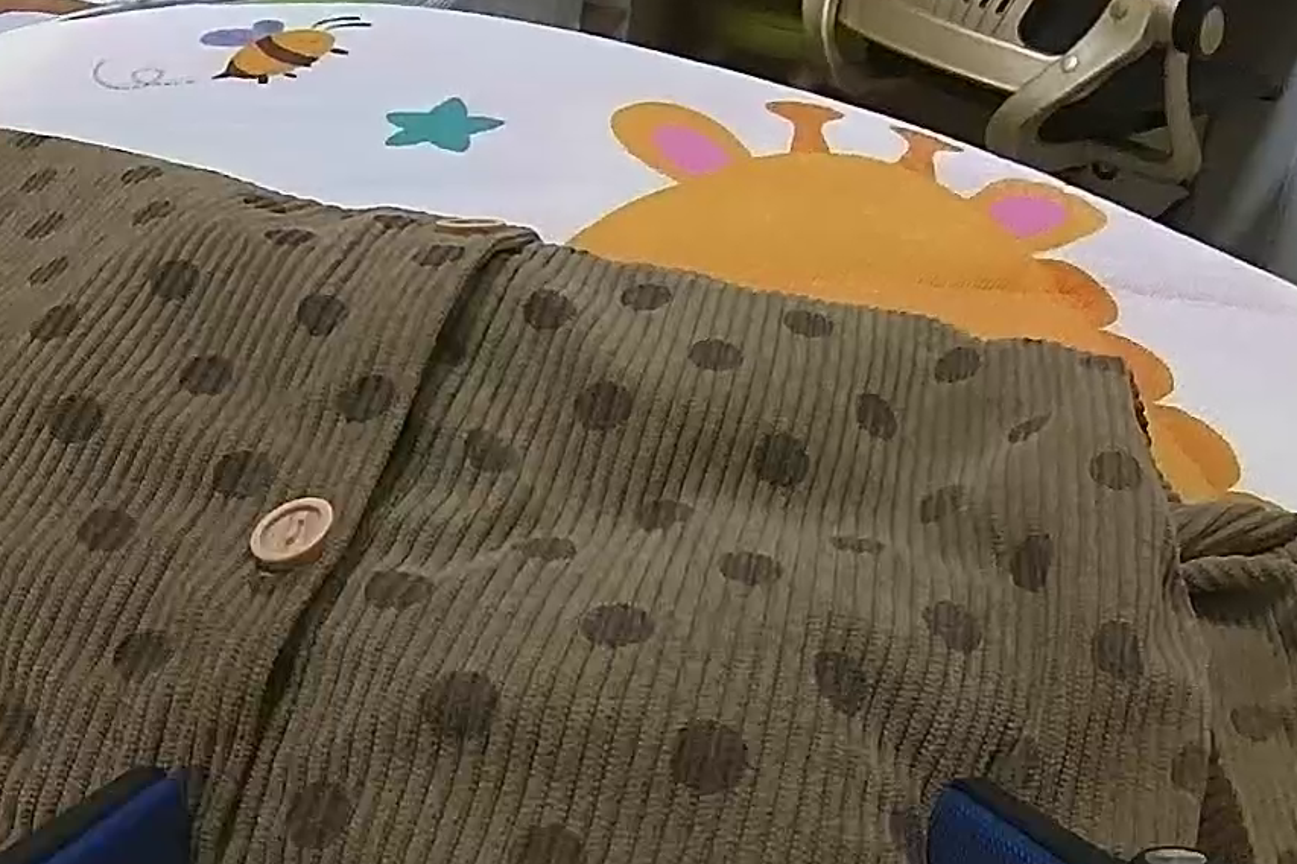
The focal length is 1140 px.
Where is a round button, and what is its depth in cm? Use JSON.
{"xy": [292, 530], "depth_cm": 17.1}
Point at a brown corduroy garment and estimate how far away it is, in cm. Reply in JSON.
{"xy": [570, 770], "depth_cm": 14.2}
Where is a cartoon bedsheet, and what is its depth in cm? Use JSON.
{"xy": [630, 152], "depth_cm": 38.7}
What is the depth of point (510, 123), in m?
0.406
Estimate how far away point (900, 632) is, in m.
0.156
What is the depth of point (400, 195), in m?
0.357
